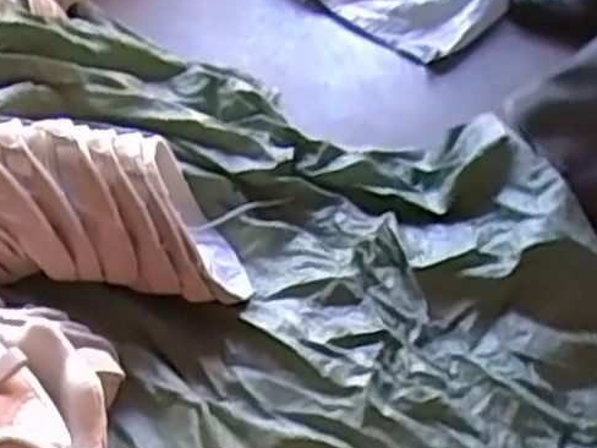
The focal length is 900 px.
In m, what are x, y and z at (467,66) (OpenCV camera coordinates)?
(0.248, -0.233, 1.354)

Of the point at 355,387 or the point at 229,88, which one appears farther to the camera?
the point at 229,88

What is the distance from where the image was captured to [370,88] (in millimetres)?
1300

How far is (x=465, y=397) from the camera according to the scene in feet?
3.241

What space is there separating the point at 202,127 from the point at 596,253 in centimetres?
47.3

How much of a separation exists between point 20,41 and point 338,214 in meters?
0.443

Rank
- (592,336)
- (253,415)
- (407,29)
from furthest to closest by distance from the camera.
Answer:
1. (407,29)
2. (592,336)
3. (253,415)

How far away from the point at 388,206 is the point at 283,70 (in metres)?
0.308

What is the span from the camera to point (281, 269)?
105.2cm

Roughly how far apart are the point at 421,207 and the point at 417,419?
278mm

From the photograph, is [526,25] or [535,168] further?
[526,25]

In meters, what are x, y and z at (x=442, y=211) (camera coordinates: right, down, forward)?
(0.174, -0.017, 1.129)

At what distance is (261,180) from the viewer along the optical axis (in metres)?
1.089

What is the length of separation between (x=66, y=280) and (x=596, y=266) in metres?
0.586

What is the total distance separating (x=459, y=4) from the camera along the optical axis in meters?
1.388

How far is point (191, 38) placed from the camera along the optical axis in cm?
139.6

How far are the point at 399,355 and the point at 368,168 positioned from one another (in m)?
0.261

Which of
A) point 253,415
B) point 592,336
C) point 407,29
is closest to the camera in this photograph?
point 253,415

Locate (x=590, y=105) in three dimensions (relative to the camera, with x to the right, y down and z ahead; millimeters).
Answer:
(338, -139, 1088)

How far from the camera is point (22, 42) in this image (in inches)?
41.75

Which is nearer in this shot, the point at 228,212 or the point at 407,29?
the point at 228,212

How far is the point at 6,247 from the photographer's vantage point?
0.920 meters

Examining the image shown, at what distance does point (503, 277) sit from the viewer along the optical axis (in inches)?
41.35
